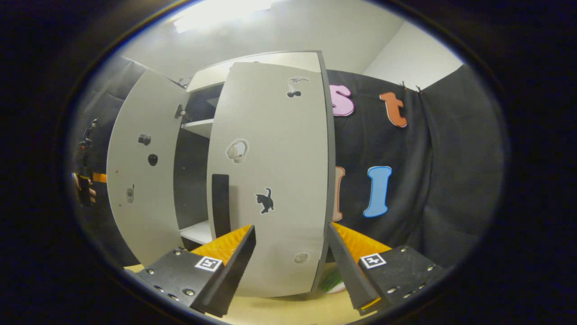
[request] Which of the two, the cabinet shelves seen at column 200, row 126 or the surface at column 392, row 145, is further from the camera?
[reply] surface at column 392, row 145
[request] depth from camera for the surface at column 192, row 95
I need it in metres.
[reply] 0.396
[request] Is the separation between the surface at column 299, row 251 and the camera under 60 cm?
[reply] Yes
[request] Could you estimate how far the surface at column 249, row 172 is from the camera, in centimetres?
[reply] 28.7
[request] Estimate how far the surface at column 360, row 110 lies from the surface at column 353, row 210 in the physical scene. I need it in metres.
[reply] 0.609
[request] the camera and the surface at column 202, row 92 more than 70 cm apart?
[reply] No
